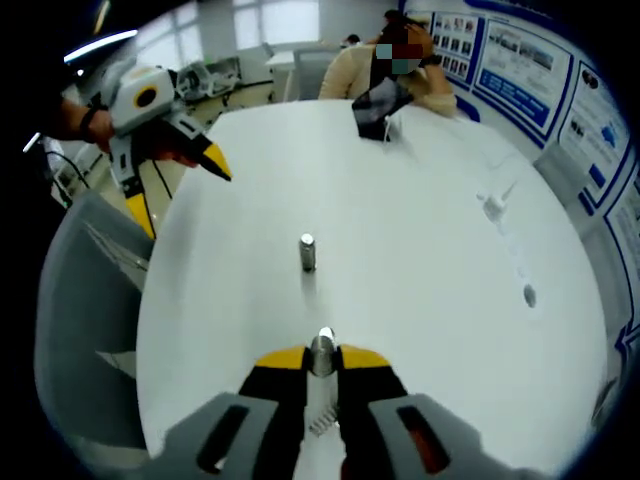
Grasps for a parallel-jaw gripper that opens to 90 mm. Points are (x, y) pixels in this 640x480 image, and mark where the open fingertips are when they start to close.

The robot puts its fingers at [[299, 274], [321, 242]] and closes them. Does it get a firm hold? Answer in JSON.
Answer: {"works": true}

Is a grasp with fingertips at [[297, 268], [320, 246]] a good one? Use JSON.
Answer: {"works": true}

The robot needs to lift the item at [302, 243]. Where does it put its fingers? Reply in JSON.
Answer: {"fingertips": [[291, 258], [325, 254]]}

